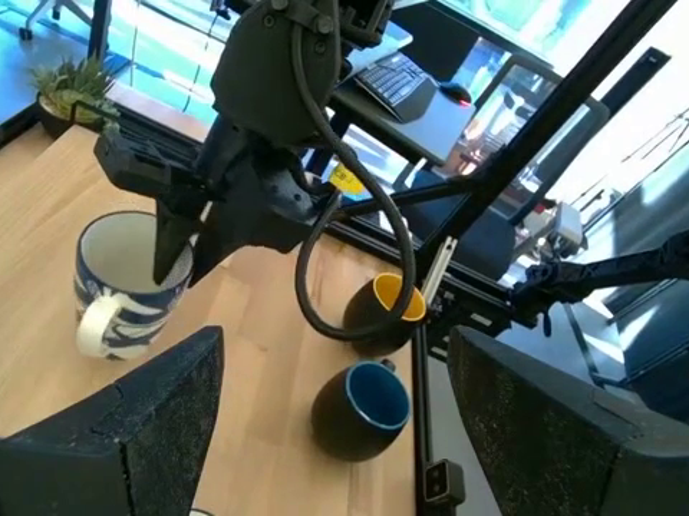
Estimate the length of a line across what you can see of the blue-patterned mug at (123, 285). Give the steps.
Real size ≈ 7.8 cm
Endpoints: (75, 282), (185, 289)
Size in the image = √((185 - 75)² + (289 - 282)²) = 110 px
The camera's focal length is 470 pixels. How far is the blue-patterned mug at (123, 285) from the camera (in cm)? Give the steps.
Distance = focal length · real size / size in the image = 470 · 7.8 / 110 = 33.3 cm
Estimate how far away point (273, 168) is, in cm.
31.7
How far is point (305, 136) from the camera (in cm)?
25.5
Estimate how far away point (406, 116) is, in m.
1.298
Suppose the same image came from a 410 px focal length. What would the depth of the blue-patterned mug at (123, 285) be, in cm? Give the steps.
Distance = focal length · real size / size in the image = 410 · 7.8 / 110 = 29.1 cm
